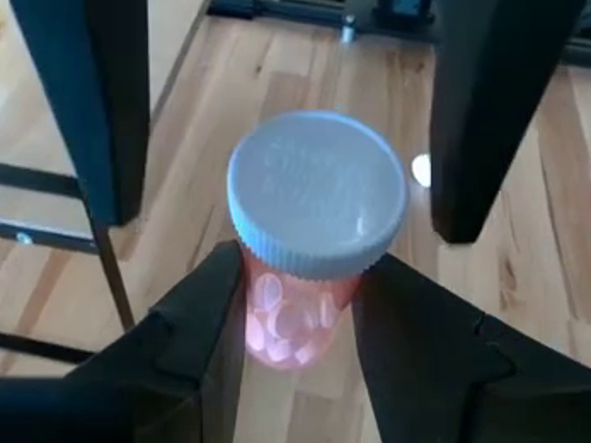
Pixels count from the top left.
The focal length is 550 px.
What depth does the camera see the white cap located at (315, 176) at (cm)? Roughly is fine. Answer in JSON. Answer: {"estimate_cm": 8}
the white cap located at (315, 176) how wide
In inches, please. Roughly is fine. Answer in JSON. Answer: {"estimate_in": 1}
